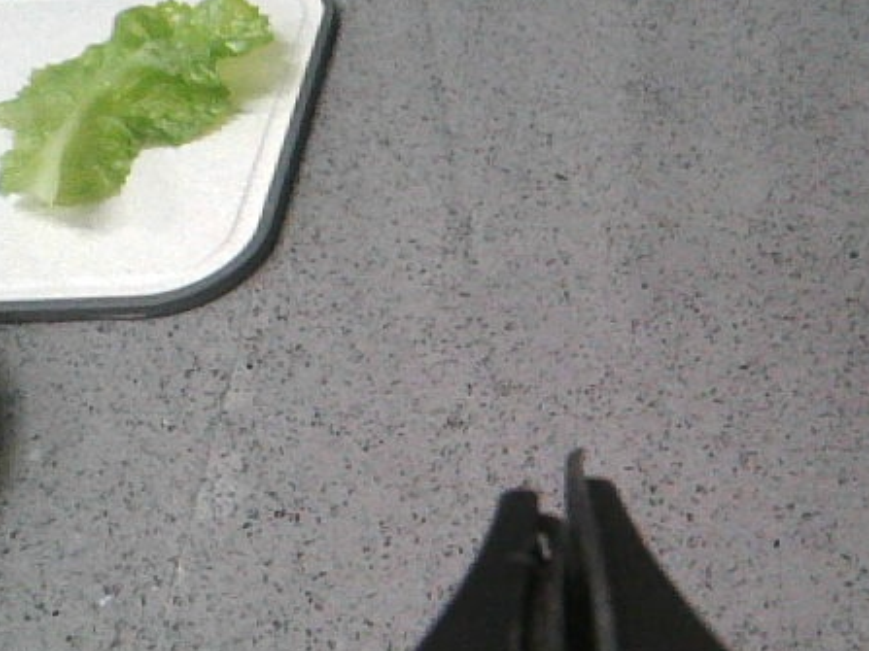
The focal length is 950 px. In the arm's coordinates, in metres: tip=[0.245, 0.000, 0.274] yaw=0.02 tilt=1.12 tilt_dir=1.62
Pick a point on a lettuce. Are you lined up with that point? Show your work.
Lettuce: pixel (144, 88)
Spot straight below the gripper: below the image
Offset right in the image ≈ -0.196 m
Offset up in the image ≈ 0.319 m
Image right, in the arm's axes = (cos(yaw), sin(yaw)) = (cos(0.02), sin(0.02)) = (1.000, 0.020)
Image up, in the arm's axes = (-sin(yaw), cos(yaw)) = (-0.020, 1.000)
Move = offset right · image right + offset up · image up = -0.196 · (1.000, 0.020) + 0.319 · (-0.020, 1.000) = (-0.202, 0.315) m
Goal = tip + move = (0.245, 0.000) + (-0.202, 0.315) = (0.043, 0.315) m
Distance to move = √((-0.202)² + 0.315²) = 0.374 m
Lined up (within 0.02 m)? 0.374 ≥ 0.02, so no
